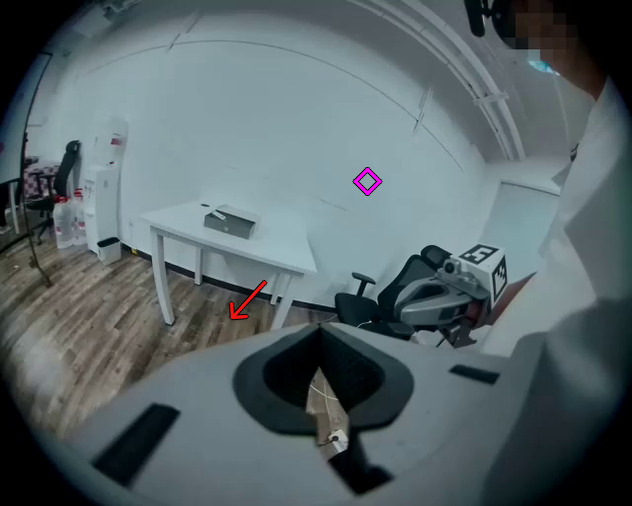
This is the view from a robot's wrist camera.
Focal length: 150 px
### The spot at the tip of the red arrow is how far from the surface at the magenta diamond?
152.7 centimeters

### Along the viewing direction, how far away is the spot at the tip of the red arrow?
104.0 centimeters

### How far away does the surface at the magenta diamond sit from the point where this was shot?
108.2 centimeters

